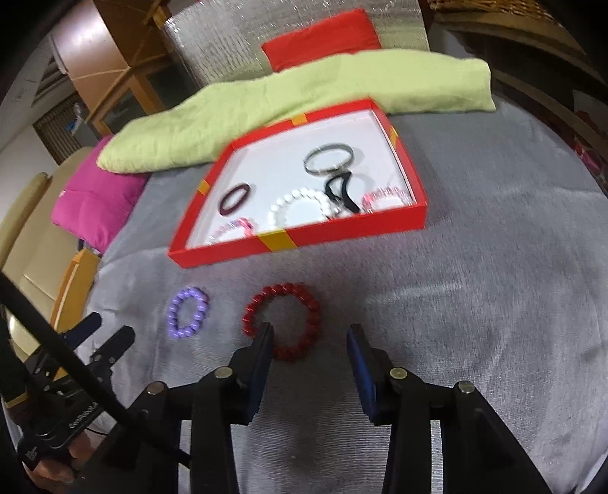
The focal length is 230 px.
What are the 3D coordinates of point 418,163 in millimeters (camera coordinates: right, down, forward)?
(125, -118, 224)

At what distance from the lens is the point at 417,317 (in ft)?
0.47

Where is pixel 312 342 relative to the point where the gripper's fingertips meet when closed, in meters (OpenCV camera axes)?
(0.001, 0.015, 0.027)

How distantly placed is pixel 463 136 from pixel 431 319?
0.28 m

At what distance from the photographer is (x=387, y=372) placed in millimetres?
75

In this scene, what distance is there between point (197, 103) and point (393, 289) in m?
0.68

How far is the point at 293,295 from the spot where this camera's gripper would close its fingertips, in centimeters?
5.3

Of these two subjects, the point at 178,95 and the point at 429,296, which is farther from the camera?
the point at 178,95

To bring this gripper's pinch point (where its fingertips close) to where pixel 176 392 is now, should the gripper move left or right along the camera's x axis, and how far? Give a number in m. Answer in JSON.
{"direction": "left", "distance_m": 0.048}

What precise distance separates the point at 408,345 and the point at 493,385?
68mm

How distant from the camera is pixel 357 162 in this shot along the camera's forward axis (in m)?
0.25

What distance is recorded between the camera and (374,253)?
0.592 feet

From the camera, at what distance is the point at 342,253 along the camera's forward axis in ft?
0.62

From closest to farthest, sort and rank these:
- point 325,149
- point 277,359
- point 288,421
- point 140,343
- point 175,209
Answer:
point 288,421 → point 277,359 → point 140,343 → point 325,149 → point 175,209

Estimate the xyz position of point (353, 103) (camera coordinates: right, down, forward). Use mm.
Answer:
(73, -263, 303)

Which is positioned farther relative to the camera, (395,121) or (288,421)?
(395,121)

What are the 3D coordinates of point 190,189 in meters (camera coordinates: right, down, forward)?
(-0.222, -0.146, 0.380)

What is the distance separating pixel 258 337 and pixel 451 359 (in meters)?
0.12

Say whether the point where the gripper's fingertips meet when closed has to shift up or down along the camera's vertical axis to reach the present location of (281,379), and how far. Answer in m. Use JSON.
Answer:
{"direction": "down", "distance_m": 0.042}

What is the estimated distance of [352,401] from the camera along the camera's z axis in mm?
127

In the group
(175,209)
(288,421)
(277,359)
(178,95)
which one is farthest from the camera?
(178,95)

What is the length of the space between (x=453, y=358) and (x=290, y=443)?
4.70 inches

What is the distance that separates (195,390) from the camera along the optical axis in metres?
0.06

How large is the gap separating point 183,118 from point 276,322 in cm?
52.6

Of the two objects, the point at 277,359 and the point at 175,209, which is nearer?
the point at 277,359

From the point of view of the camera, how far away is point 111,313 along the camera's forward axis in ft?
0.89

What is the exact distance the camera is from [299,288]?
17.9cm
